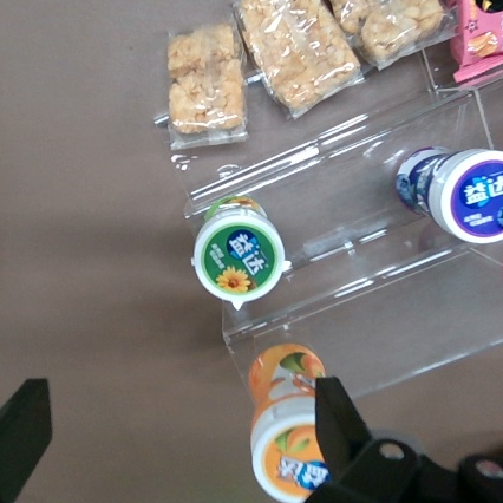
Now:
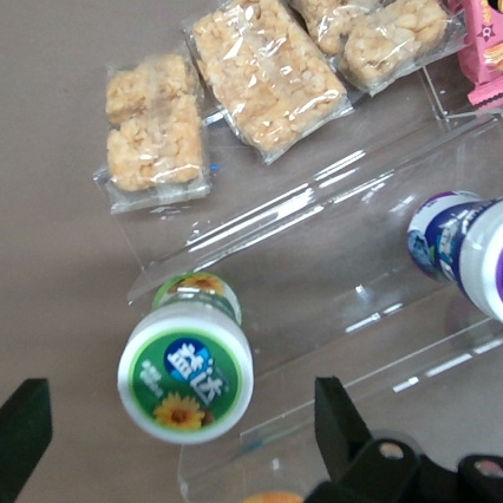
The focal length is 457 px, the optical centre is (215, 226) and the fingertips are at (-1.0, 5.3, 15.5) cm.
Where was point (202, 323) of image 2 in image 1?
[252, 220]
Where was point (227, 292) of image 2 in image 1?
[261, 210]
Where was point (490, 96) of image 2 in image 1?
[470, 76]
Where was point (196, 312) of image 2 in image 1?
[247, 214]
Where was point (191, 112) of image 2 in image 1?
[238, 74]
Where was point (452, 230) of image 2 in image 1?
[427, 172]
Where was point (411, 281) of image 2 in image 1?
[396, 213]
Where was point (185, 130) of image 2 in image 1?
[233, 87]
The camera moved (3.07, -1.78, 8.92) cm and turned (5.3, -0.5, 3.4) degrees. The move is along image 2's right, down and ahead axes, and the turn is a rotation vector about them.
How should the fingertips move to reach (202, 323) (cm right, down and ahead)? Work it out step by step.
Same point in image 1: (252, 220)
Lens distortion: small
With the camera's turn undone = (252, 220) rotated by (-5.3, 0.5, -3.4) degrees = (257, 260)
Parallax in y = 260 − 323 = -63 px
Pixels from centre = 260 − 226 = 34 px
Depth = (focal length × move down − pixels from centre × move ahead) ÷ parallax = (457 × (-1.78) − 34 × 8.92) ÷ (-63) = (-813.46 − 303.28) ÷ (-63) = -1116.74 ÷ (-63) = 17.7 cm
Right of the camera = (x − centre x) × depth ÷ focal length = (202 − 215) × 17.7 ÷ 457 = -0.5 cm
Down from the camera = (y − centre y) × depth ÷ focal length = (323 − 226) × 17.7 ÷ 457 = 3.8 cm
Offset = (right, down, depth) − fingertips = (-0.5, 3.8, 17.7) − (-1.0, 5.3, 15.5) = (0.5, -1.5, 2.2) cm
Is that point where the fingertips would close? no
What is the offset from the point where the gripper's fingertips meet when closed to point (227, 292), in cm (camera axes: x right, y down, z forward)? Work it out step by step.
Same point in image 1: (261, 210)
Lens distortion: small
With the camera's turn undone = (261, 210) rotated by (-5.3, 0.5, -3.4) degrees = (265, 249)
Parallax in y = 249 − 292 = -43 px
Pixels from centre = 249 − 226 = 23 px
Depth = (focal length × move down − pixels from centre × move ahead) ÷ parallax = (457 × (-1.78) − 23 × 8.92) ÷ (-43) = (-813.46 − 205.16) ÷ (-43) = -1018.62 ÷ (-43) = 23.7 cm
Right of the camera = (x − centre x) × depth ÷ focal length = (227 − 215) × 23.7 ÷ 457 = 0.6 cm
Down from the camera = (y − centre y) × depth ÷ focal length = (292 − 226) × 23.7 ÷ 457 = 3.4 cm
Offset = (right, down, depth) − fingertips = (0.6, 3.4, 23.7) − (-1.0, 5.3, 15.5) = (1.6, -1.9, 8.2) cm
Is that point where the fingertips would close? no
